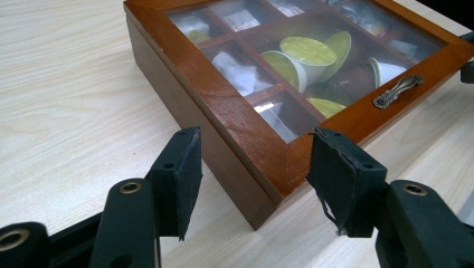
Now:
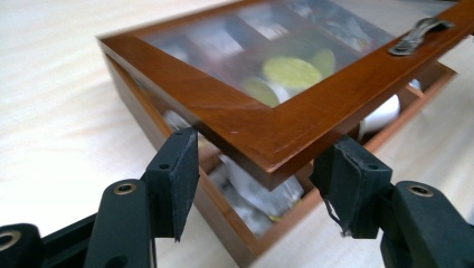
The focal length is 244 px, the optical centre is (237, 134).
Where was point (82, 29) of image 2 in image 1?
out of view
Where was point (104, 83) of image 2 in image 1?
[123, 51]
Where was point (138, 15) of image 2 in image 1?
out of view
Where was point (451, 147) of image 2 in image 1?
[455, 135]
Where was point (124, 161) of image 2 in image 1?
[142, 123]
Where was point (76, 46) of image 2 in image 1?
[94, 13]
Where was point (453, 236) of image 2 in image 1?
on the gripper
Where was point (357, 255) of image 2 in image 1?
hidden
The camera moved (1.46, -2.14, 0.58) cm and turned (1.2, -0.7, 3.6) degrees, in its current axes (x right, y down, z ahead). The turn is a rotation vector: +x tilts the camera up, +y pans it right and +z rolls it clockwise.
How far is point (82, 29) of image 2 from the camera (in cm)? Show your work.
Same point in image 1: out of view, so can't triangulate
Estimated depth ≈ 29.6 cm
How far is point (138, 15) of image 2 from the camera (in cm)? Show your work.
Same point in image 1: out of view, so can't triangulate
Estimated depth ≈ 32.7 cm
